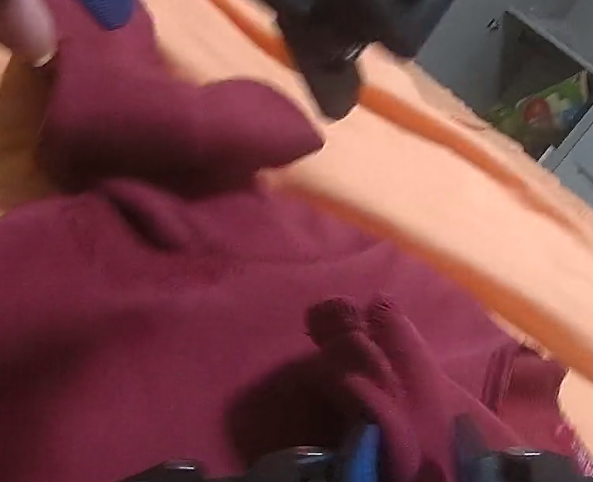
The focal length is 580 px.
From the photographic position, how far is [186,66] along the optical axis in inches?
13.91

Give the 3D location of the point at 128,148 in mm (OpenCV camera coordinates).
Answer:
(-66, -36, 219)

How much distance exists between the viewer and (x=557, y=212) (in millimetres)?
559

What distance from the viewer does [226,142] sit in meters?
0.228

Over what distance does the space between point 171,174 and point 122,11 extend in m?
0.068

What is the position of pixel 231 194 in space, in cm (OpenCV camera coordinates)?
(-2.6, -1.9, 23.3)

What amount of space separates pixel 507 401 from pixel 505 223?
25.7 centimetres

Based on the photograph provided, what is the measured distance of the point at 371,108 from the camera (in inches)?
20.67

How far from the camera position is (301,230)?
247 mm

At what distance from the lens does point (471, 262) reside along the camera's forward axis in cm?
32.3

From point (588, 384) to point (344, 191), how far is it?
196 millimetres

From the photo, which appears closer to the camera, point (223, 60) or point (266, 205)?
point (266, 205)

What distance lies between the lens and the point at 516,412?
0.701 feet

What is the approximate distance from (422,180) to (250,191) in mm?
218

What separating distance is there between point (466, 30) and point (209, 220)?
116.95 inches

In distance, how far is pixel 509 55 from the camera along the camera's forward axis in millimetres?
3133

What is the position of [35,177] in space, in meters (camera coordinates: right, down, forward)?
(-0.109, -0.027, 0.222)

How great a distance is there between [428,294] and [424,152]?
0.964ft

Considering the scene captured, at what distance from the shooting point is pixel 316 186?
1.052 ft
